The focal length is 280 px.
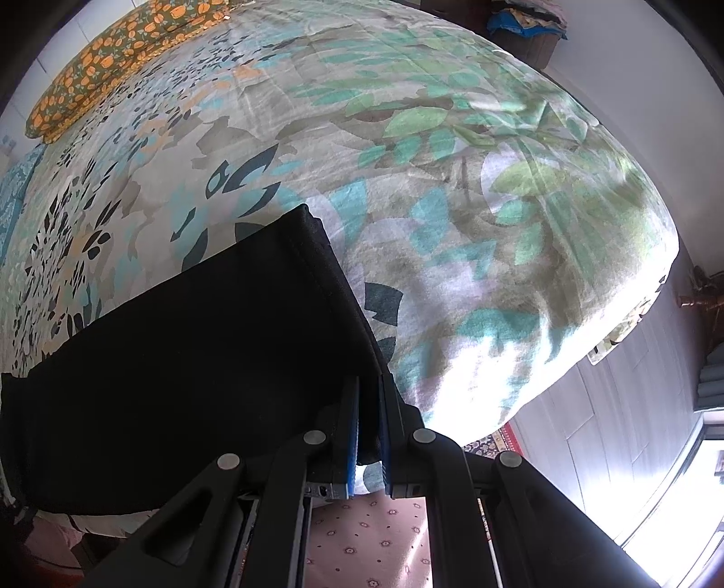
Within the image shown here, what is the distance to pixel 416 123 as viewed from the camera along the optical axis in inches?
7.39

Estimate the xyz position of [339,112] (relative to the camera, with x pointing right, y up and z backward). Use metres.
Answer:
(-0.023, 0.175, -0.201)

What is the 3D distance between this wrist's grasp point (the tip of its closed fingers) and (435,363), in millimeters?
37

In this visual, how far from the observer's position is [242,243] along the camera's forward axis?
155 millimetres

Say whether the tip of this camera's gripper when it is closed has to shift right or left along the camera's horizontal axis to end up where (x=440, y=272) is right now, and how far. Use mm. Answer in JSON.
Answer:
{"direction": "right", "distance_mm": 40}

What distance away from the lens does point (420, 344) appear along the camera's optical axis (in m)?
0.141

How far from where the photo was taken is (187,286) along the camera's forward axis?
0.503ft

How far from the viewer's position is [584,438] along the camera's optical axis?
0.512 m

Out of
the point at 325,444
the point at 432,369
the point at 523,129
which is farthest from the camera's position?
the point at 523,129

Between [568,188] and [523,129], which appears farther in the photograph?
[523,129]

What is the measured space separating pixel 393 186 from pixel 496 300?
98mm

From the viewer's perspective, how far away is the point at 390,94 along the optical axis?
0.203 metres

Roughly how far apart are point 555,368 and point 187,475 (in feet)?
0.761

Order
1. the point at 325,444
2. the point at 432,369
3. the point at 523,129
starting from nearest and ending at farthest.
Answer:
the point at 325,444 → the point at 432,369 → the point at 523,129

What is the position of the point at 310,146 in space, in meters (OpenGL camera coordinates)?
(-0.044, 0.129, -0.190)

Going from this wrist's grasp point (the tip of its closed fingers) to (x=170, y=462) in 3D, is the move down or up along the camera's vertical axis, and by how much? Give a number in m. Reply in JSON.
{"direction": "down", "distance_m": 0.060}

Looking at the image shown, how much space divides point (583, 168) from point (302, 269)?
248 millimetres

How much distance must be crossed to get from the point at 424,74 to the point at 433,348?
0.283m

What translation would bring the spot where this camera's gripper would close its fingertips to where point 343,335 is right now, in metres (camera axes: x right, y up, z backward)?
(-0.012, 0.024, -0.005)

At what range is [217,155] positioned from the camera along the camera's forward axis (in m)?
0.202

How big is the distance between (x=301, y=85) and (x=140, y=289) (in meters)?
0.260

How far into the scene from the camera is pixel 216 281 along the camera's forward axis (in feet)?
0.498

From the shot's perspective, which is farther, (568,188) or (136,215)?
(136,215)

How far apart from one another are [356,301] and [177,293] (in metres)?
0.120

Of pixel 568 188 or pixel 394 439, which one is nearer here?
pixel 394 439

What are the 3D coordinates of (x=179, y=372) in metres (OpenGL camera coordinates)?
(-0.113, -0.038, -0.139)

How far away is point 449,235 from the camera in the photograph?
0.515ft
